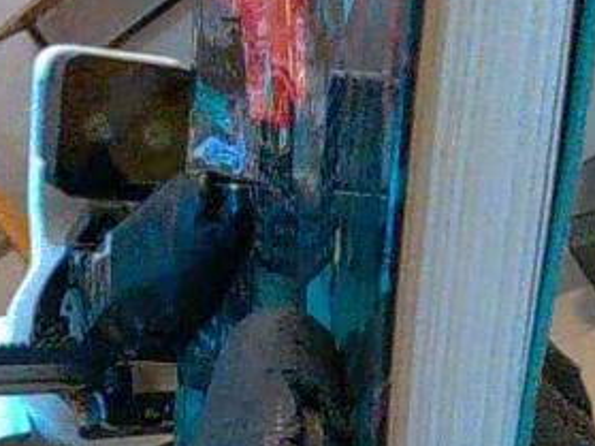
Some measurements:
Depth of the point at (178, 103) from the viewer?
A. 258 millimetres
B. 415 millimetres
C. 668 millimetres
A.
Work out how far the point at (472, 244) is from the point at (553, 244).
6 millimetres
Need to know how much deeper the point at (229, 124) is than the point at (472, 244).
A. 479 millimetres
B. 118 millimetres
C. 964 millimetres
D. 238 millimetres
B.
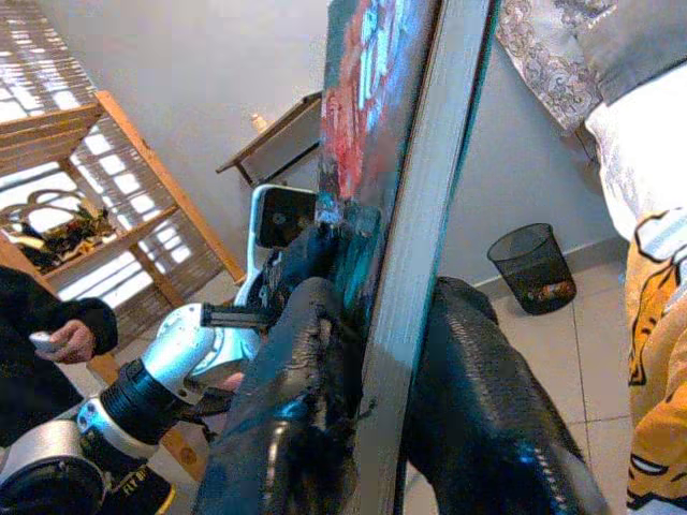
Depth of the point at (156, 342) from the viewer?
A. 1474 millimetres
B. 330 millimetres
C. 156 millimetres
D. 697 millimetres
B.
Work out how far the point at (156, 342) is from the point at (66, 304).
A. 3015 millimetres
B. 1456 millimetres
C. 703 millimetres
C.
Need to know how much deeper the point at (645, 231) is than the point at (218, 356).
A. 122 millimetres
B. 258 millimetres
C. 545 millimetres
B.
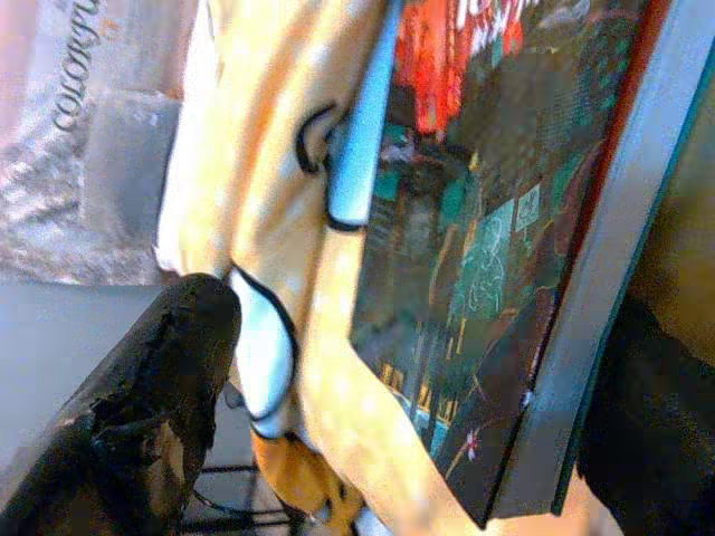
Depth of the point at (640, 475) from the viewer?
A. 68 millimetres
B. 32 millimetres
A.
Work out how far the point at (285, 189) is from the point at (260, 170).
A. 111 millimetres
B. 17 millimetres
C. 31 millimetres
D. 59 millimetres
B.
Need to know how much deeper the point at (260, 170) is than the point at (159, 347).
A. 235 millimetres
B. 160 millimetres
B.
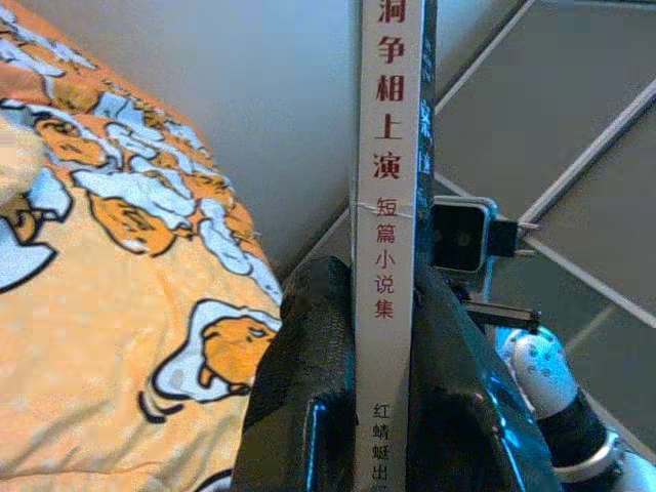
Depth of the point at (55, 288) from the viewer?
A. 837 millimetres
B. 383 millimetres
B.
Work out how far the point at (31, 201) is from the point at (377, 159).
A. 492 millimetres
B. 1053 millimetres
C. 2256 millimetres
A.
